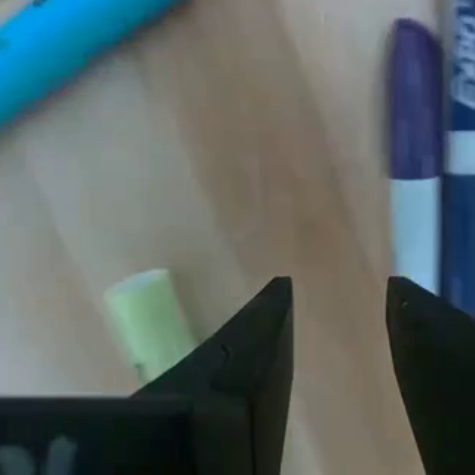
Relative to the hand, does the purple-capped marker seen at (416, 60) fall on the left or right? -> right
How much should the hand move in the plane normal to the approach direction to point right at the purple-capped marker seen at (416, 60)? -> right by 0.02 meters / up by 0.05 meters
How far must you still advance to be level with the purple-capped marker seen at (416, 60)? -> 0.03 meters
